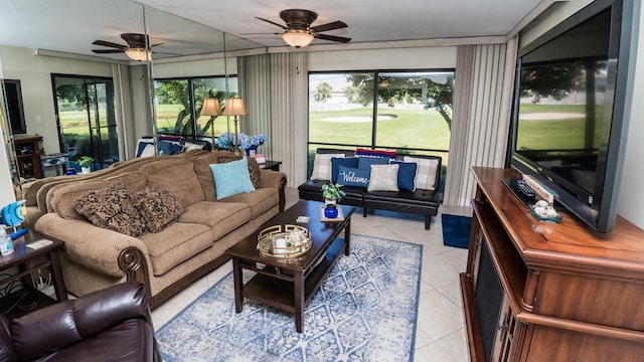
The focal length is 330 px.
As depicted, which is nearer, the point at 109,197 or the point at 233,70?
the point at 109,197

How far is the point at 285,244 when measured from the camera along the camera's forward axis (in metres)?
2.45

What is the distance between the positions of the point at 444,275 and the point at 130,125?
3.64 meters

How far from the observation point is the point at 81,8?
10.00ft

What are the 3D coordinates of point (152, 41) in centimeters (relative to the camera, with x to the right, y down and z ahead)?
(-188, -155, 366)

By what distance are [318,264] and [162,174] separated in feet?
6.17

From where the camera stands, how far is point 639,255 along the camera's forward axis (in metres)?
1.11

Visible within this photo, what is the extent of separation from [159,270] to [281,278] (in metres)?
0.94

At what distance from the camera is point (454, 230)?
4223 millimetres

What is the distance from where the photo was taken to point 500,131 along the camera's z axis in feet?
15.7

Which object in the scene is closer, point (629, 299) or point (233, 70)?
point (629, 299)

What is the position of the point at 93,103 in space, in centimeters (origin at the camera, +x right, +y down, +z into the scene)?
(-232, -79, 333)

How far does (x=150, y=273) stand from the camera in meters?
2.46

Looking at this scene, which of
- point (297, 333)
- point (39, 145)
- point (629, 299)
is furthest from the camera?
point (39, 145)

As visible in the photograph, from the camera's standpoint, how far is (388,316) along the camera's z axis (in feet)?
8.25

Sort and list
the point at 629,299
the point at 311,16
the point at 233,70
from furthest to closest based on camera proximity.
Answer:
the point at 233,70, the point at 311,16, the point at 629,299

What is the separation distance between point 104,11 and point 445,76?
4506 mm

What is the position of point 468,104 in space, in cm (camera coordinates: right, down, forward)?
(223, -117, 501)

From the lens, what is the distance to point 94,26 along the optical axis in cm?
322

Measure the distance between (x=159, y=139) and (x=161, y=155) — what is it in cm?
20

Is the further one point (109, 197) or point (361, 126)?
point (361, 126)

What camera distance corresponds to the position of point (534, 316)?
3.96ft

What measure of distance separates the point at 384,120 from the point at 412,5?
244cm
